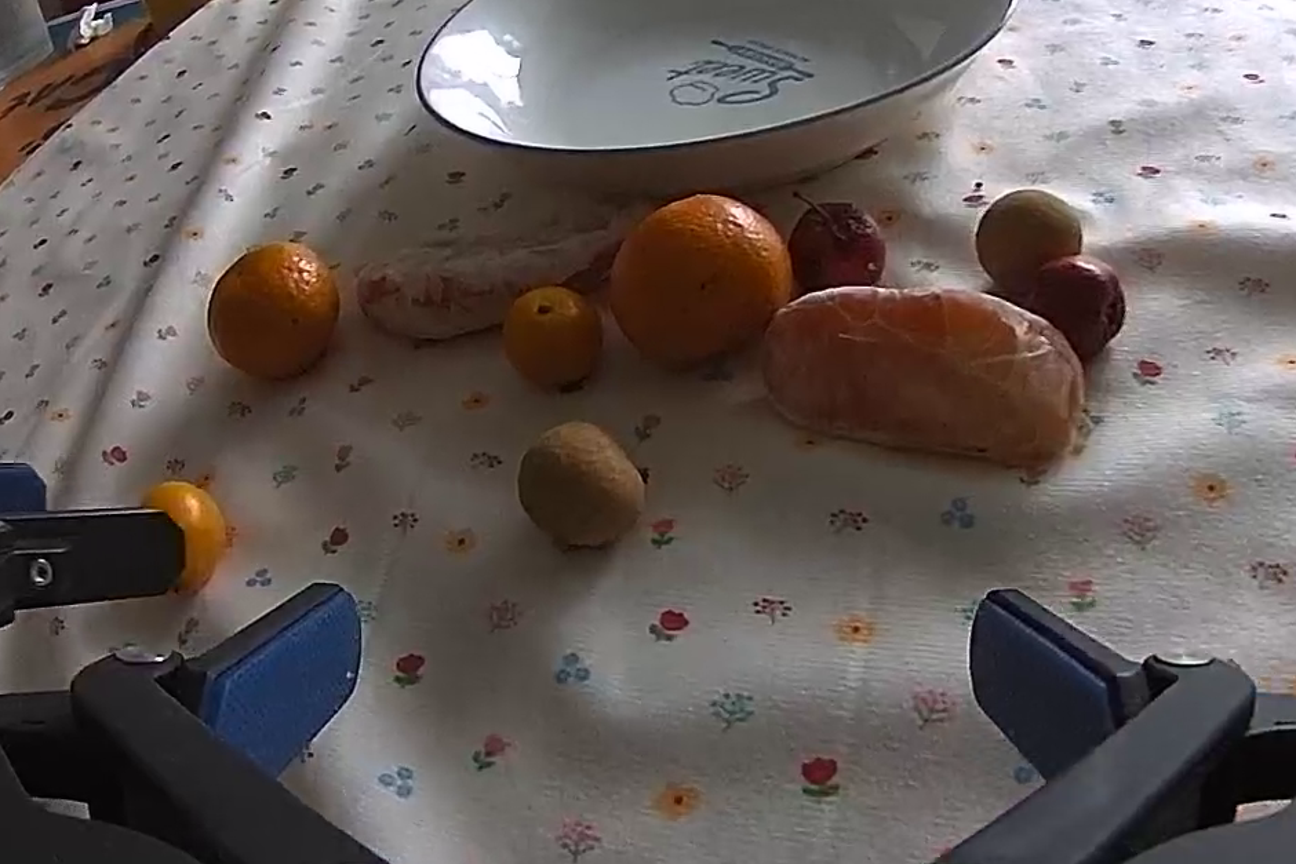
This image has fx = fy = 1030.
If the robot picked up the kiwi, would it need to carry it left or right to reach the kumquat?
left
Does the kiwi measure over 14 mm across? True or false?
true
